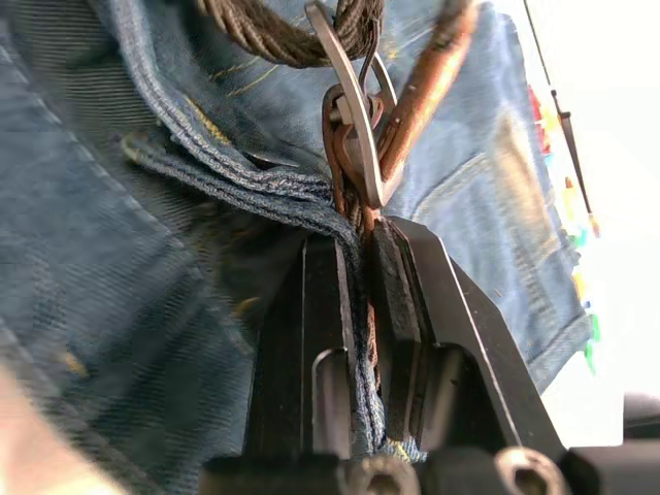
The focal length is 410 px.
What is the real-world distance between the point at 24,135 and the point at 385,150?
7.3 centimetres

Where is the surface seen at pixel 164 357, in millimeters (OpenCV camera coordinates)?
(-35, 24, 83)

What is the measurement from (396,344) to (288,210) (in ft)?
0.13

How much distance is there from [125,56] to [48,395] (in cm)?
7.1

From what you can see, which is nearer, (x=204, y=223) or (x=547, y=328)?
(x=204, y=223)

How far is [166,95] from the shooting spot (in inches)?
3.52

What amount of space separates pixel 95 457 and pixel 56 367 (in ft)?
0.06

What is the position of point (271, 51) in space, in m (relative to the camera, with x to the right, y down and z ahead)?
(-0.014, -0.045, 0.095)

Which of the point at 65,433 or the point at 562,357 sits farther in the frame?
the point at 562,357

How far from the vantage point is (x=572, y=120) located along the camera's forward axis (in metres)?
0.60

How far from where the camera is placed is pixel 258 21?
0.09 meters

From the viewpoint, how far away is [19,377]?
0.07 m

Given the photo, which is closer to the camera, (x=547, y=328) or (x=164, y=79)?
(x=164, y=79)

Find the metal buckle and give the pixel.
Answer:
(351, 114)

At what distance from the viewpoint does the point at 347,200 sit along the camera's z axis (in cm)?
8.7

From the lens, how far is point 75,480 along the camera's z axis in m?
0.07

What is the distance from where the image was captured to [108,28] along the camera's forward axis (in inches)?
3.47

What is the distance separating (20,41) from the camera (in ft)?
0.27
